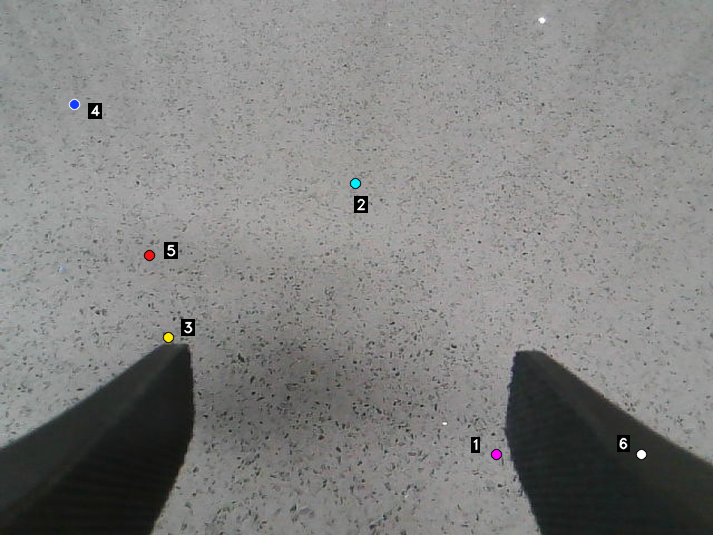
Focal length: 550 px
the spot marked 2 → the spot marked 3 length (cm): 15
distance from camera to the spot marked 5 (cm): 33
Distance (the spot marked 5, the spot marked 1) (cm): 22
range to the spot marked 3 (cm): 30
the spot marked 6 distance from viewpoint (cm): 8
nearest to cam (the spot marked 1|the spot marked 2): spot marked 1
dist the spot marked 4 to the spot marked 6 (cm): 41
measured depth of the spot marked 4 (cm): 39
